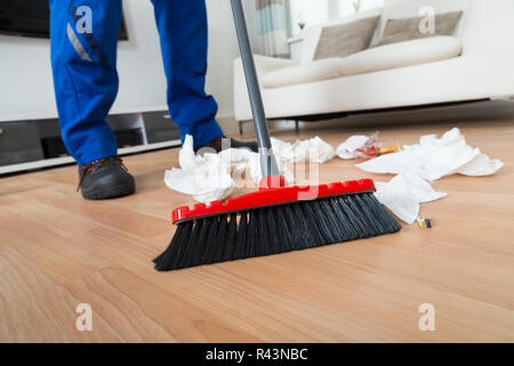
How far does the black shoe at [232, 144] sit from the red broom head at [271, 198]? 2.3 ft or so.
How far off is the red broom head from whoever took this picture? The camera is 2.2 ft from the red broom head.
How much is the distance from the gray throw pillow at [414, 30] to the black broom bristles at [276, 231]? Around 6.3 ft.
